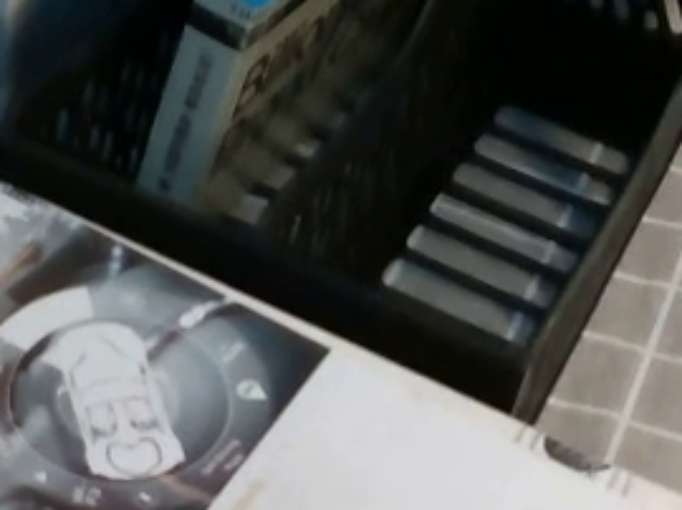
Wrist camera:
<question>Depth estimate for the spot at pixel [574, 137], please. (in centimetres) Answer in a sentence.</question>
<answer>From where the picture was taken, the spot at pixel [574, 137] is about 63.1 cm away.</answer>
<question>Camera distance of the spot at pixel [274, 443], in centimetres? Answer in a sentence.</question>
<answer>Looking through the camera, the spot at pixel [274, 443] is about 34.5 cm away.</answer>
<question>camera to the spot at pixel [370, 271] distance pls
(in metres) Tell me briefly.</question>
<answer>The spot at pixel [370, 271] sits 0.532 m from the camera.</answer>
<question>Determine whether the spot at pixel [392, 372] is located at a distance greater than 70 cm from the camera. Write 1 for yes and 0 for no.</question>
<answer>0</answer>
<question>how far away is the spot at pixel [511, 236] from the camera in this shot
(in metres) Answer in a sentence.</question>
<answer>The range from the camera to the spot at pixel [511, 236] is 0.581 m.</answer>
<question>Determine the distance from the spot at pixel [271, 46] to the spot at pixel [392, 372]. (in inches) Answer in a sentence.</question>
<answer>As the crow flies, the spot at pixel [271, 46] to the spot at pixel [392, 372] is 5.7 in.</answer>
